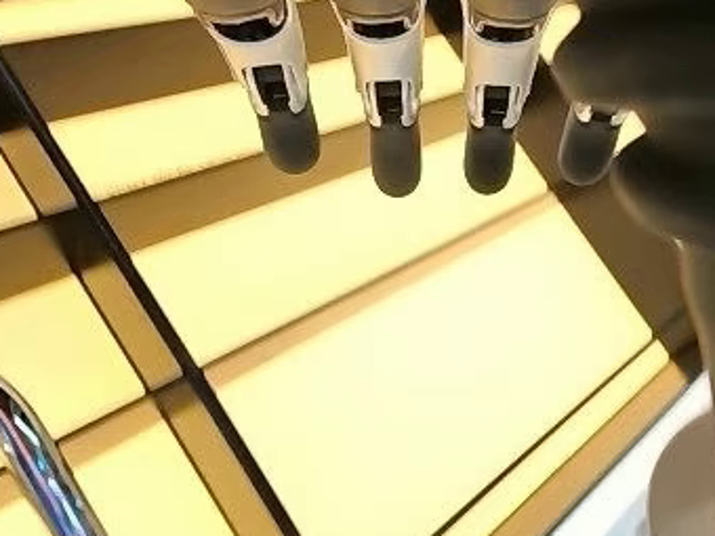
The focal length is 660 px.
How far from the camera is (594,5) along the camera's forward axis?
6.2cm

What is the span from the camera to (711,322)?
0.077m

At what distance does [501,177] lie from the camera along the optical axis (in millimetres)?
193

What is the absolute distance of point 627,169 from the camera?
0.232 ft

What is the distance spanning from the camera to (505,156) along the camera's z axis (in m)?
0.185
